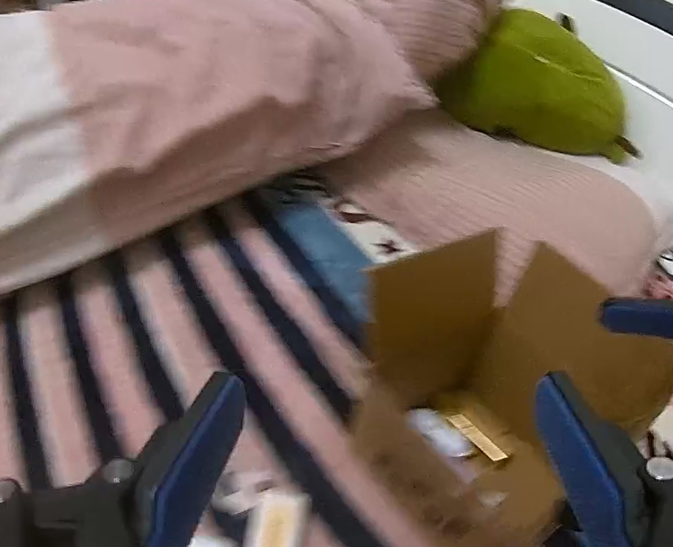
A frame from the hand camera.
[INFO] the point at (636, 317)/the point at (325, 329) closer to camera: the point at (636, 317)
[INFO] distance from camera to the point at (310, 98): 530 millimetres
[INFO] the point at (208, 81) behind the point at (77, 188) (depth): 73 millimetres
